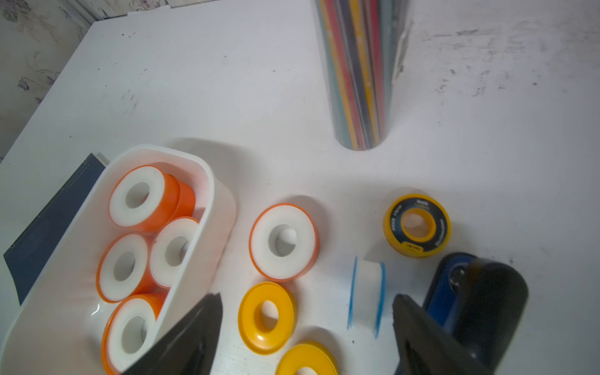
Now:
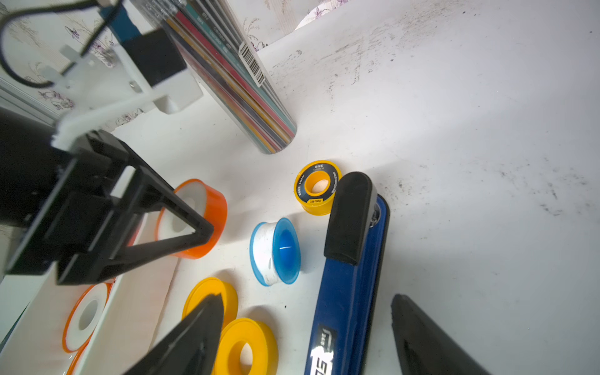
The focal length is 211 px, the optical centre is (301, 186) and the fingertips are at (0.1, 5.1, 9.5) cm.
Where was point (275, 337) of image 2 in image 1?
[339, 369]
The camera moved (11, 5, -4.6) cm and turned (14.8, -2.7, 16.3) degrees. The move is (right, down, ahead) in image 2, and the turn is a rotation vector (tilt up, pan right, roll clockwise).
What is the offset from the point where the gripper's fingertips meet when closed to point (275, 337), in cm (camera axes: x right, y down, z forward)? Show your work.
Same point in image 1: (339, 369)
Lens distortion: small
With the camera's turn undone = (339, 369) rotated by (-14.8, 2.7, -16.3) degrees = (441, 471)
Disparity in x = 441 - 275 = 166 px
Pixels from centre = 441 - 301 = 140 px
Depth = (focal length × move right - pixels from centre × move ahead) / disparity = (211 × 11 - 140 × (-4.6)) / 166 = (2321 - (-644)) / 166 = 2965 / 166 = 17.9 cm
Right of the camera ≈ -2.2 cm
Down from the camera ≈ 12.1 cm
Offset = (right, down, depth) - fingertips = (-2.2, 12.1, 17.9) - (0.1, 5.1, 9.5) = (-2.3, 7.0, 8.4) cm
Would the fingertips close on that exact spot? no
